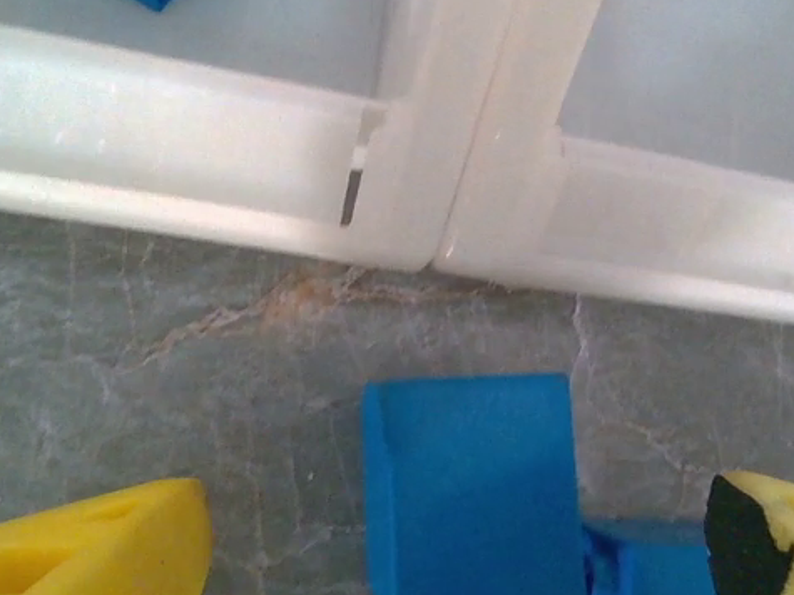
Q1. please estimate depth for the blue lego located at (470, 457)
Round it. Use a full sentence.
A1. The z-distance from the camera to the blue lego located at (470, 457) is 0.11 m.

